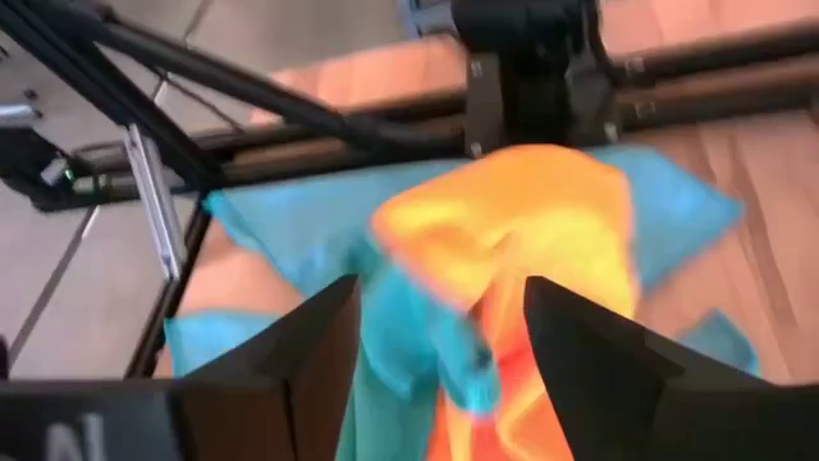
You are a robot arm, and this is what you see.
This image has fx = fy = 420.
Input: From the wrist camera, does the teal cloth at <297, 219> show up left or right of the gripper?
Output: left
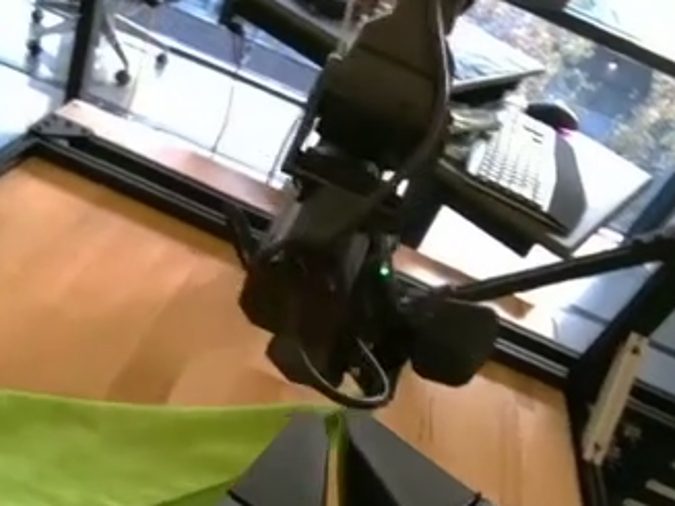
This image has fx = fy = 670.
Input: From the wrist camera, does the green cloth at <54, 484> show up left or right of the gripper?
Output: left
